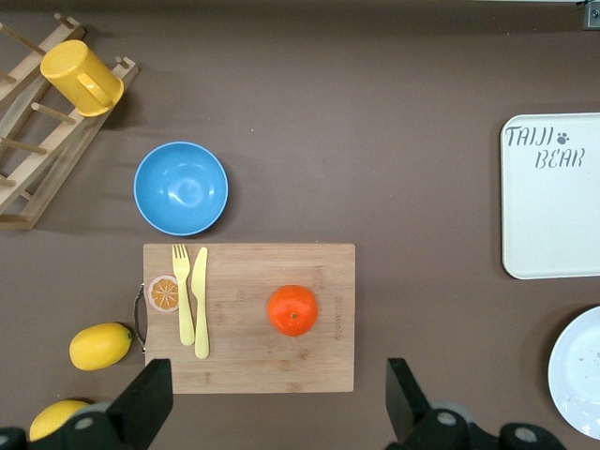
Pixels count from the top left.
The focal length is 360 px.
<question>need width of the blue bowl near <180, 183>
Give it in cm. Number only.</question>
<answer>13.4</answer>
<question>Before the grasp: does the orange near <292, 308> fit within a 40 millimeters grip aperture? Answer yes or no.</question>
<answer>No.</answer>
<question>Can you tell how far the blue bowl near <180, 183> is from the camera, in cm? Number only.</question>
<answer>56.4</answer>
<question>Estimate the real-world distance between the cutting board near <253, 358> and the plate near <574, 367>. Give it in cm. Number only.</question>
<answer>53.0</answer>
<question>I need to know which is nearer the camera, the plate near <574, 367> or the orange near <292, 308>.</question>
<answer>orange</answer>
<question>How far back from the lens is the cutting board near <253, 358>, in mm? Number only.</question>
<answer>575</answer>
